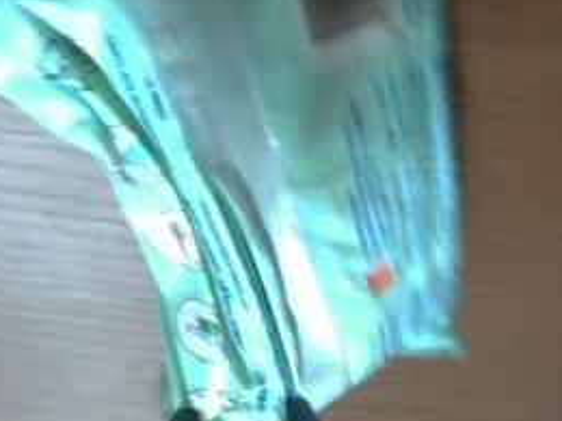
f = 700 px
Do you think pixel 29,197 or pixel 20,396 is closer to the camera?
Pixel 29,197.
what is the distance from camera to pixel 524,154 minus the distance to pixel 31,18
4.8 cm.
Any idea how far pixel 76,398 is from pixel 534,29?
14.2 cm.
How much distance lies between pixel 20,396 and pixel 524,154, point to point?
13.9 cm.
